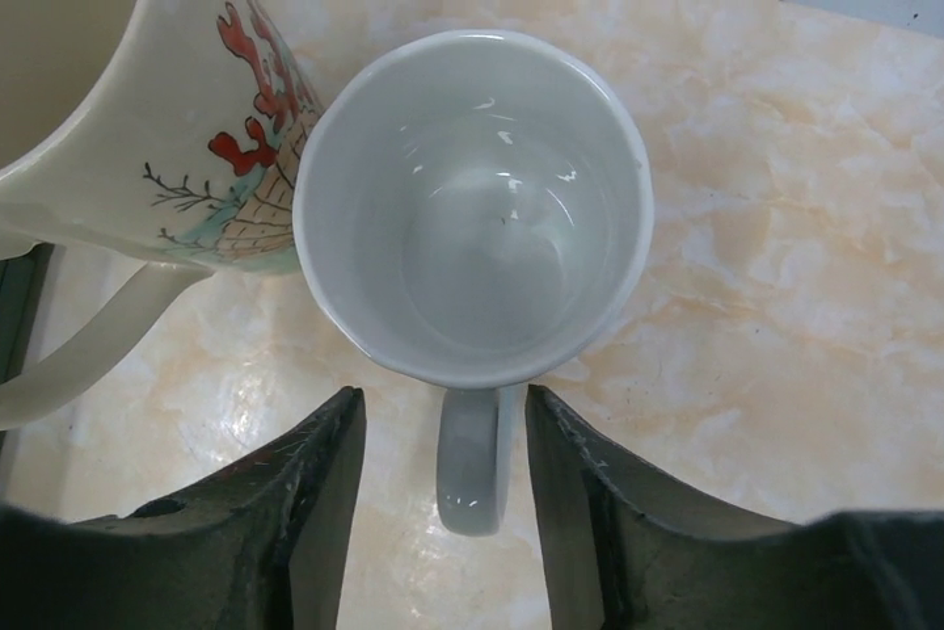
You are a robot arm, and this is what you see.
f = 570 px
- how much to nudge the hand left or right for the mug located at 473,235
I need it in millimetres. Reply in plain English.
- With respect to the gripper tips, the lateral displacement of the mug located at 473,235 is 9mm right.
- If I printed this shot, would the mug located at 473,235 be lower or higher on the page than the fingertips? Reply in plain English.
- The mug located at 473,235 is higher in the shot.
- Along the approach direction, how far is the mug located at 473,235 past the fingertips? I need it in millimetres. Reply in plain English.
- Projected onto the approach axis, the distance from the fingertips to the mug located at 473,235 comes to 80mm.
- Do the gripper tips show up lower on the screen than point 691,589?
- No.
